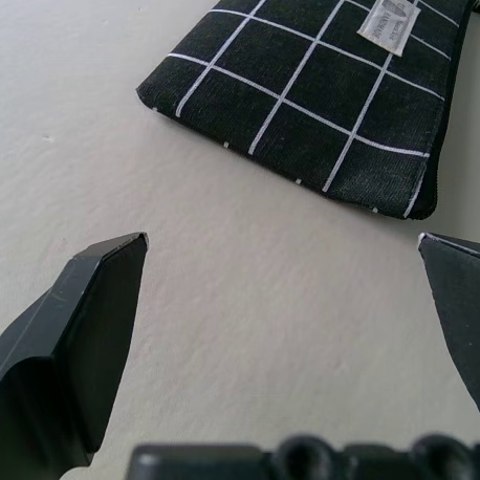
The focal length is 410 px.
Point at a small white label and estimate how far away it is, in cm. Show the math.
Pixel: (390, 22)
Endpoints: (371, 10), (409, 32)
Size in pixels = √((409 - 371)² + (32 - 10)²) = 44 px
Physical size ≈ 2.5 cm
Depth = focal length · physical size / size in pixels = 410 · 2.5 / 44 = 23.3 cm
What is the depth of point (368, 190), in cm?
18.0
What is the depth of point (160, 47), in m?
0.204
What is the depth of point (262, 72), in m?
0.193
